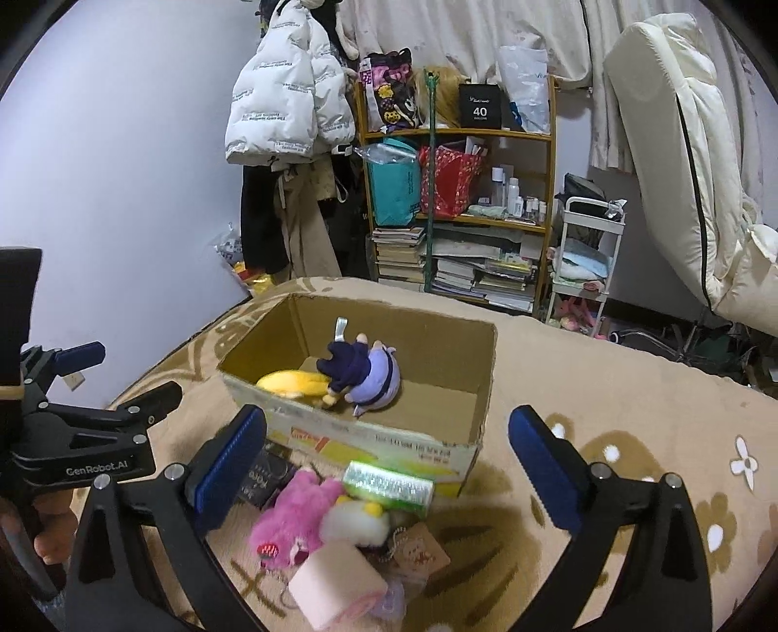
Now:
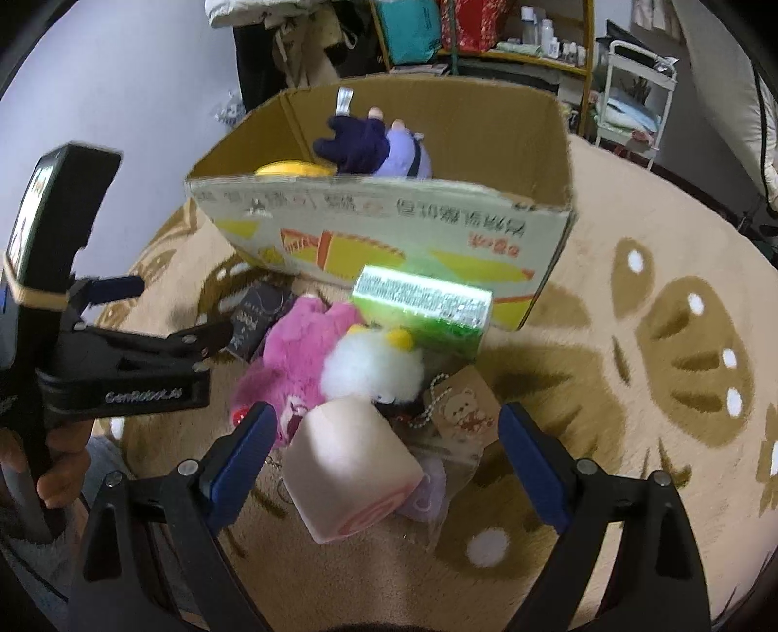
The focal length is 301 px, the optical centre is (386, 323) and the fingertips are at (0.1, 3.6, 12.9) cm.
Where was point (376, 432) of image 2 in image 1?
[357, 564]
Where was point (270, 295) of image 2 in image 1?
[277, 464]
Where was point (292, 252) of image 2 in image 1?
[297, 438]
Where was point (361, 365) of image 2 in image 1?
[347, 524]
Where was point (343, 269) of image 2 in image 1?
[333, 455]
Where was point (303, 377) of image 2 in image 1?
[306, 527]
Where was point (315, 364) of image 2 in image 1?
[315, 520]
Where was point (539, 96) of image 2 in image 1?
[483, 323]
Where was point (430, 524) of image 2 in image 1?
[394, 620]
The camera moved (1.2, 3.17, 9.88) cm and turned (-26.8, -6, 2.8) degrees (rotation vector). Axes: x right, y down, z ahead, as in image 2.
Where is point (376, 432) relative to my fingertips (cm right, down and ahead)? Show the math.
In image 1: (357, 564)
Lens distortion: too large to triangulate
Depth by eye ≈ 13.1 cm
Right of the camera ≈ -0.5 cm
Down from the camera ≈ 5.0 cm
From the fingertips = (right, down, depth) − fingertips = (-0.5, 5.0, 13.1) − (0.1, 3.6, 12.9) = (-0.6, 1.4, 0.2) cm
Between the fingers? maybe
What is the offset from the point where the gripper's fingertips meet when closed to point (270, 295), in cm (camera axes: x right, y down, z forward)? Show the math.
In image 1: (277, 464)
Lens distortion: too large to triangulate
Depth by eye ≈ 22.2 cm
Right of the camera ≈ -9.1 cm
Down from the camera ≈ -2.2 cm
From the fingertips = (right, down, depth) − fingertips = (-9.1, -2.2, 22.2) − (0.1, 3.6, 12.9) = (-9.2, -5.8, 9.3) cm
Between the fingers? no
